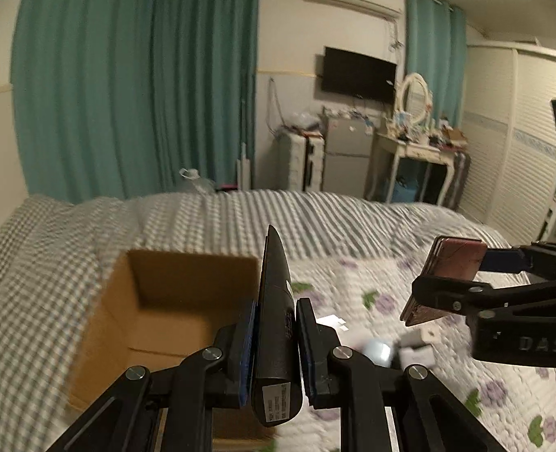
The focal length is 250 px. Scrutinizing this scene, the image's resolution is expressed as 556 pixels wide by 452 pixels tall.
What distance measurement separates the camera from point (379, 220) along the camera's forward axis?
0.612 m

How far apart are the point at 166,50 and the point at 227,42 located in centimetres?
53.3

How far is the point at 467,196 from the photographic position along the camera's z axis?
204.5 cm

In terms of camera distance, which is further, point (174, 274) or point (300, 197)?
point (300, 197)

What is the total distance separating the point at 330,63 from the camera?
1.783 m

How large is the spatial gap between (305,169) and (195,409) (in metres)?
1.941

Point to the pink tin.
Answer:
[452, 264]

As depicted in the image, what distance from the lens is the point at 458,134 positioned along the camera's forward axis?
189.0 cm

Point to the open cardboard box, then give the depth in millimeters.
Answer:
(170, 313), 334 millimeters

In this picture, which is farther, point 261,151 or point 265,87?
point 261,151

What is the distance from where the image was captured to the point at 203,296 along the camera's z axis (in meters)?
0.336

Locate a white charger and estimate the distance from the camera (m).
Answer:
[416, 354], 0.294 m

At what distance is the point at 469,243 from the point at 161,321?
37.4 centimetres

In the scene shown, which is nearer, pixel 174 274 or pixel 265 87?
pixel 174 274

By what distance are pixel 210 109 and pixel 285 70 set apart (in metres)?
0.728

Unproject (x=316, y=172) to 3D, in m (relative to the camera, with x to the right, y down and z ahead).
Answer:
(0.296, -0.414, 1.918)

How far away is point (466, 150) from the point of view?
1974mm

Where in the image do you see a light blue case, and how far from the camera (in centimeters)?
(378, 348), 32.2 centimeters

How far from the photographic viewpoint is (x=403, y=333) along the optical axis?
14.08 inches

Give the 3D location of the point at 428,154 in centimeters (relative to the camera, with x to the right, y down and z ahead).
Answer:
(131.1, -64.2, 186.7)

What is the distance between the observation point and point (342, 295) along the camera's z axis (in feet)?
1.308
